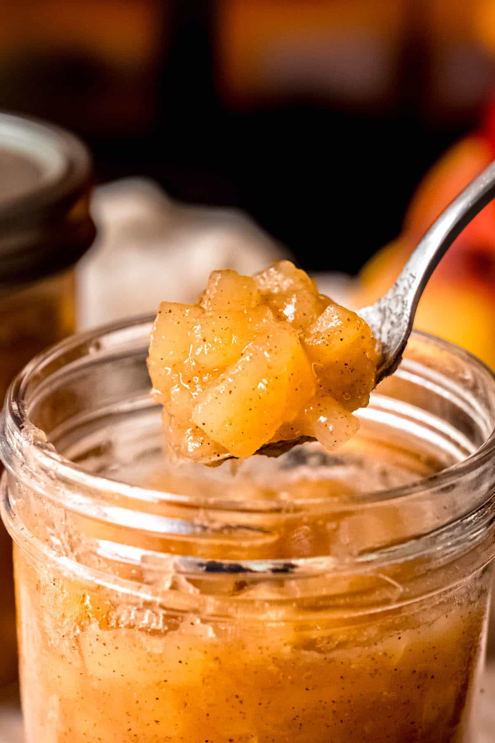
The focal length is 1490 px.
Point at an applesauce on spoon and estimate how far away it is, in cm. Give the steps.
Pixel: (260, 365)
Endpoints: (153, 381), (375, 348)
Apparent span = sqrt((375 - 153)**2 + (381 - 348)**2) = 224 px
Physical span ~ 3.4 cm
Depth = focal length * physical span / apparent span = 1490 * 3.4 / 224 = 22.6 cm
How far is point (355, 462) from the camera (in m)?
0.279
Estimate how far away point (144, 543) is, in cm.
21.3
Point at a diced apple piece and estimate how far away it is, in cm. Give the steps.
Pixel: (256, 393)
Endpoints: (214, 439), (300, 345)
Apparent span = sqrt((300 - 214)**2 + (439 - 345)**2) = 127 px
Physical span ~ 1.9 cm
Depth = focal length * physical span / apparent span = 1490 * 1.9 / 127 = 22.3 cm
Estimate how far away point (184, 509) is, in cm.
20.7
